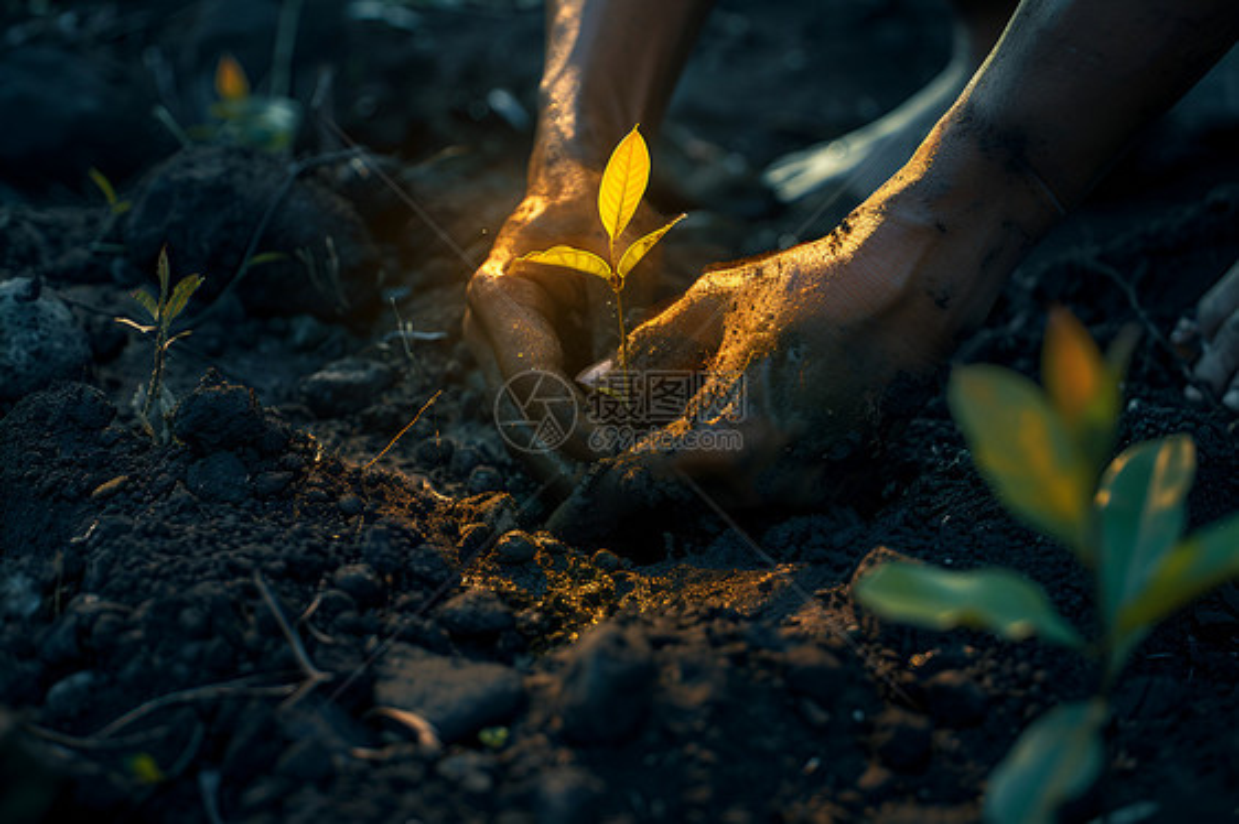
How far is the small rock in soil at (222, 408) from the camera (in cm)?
101.8
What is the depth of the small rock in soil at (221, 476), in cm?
101.3
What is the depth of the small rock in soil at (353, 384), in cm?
113.0
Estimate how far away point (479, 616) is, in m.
0.974
